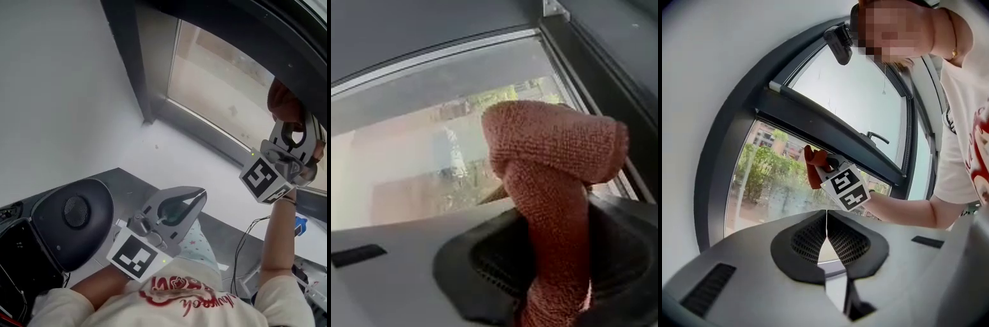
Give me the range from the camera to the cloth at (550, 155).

7.9 cm.

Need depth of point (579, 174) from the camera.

7.8 cm.

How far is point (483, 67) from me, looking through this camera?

26.7 cm.

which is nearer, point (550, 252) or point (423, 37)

Point (550, 252).

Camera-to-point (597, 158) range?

7.3 cm.

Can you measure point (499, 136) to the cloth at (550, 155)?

2.4 cm.

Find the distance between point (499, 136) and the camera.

8.8 cm.

